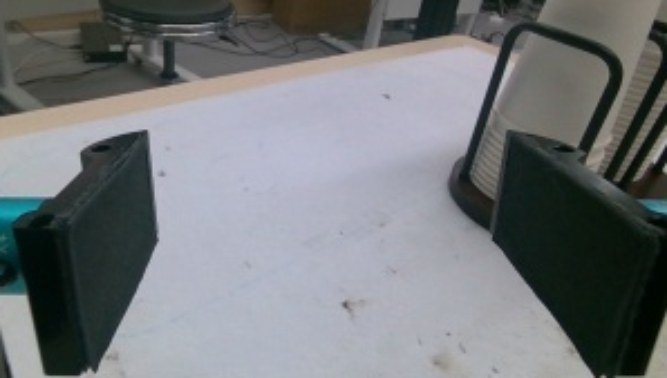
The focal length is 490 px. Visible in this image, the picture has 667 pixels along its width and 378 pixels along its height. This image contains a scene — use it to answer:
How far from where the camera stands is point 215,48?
227.4 centimetres

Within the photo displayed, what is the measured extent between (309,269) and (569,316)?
0.634 ft

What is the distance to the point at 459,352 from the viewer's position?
246mm

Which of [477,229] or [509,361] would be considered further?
[477,229]

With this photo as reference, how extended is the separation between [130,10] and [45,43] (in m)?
1.33

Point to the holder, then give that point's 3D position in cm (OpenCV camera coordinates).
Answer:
(473, 195), at (9.3, 0.4, 34.0)

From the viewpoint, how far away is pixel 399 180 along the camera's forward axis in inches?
14.40

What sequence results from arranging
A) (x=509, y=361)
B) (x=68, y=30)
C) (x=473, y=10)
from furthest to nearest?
(x=473, y=10) > (x=68, y=30) > (x=509, y=361)

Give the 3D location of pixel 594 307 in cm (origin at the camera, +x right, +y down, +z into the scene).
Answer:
(4.0, 1.8, 8.1)

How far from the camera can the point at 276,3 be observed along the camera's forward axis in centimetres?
273.4

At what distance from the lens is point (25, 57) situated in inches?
72.81

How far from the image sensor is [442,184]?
1.213 ft

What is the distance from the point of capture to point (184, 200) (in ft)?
0.99

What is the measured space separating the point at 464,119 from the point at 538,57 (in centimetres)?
17.9

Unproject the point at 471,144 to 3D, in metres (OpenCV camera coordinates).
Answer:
(0.093, -0.031, 0.342)

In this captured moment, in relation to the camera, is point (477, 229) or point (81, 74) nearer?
point (477, 229)

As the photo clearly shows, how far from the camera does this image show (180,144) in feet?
1.16

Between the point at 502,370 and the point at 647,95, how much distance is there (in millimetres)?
209
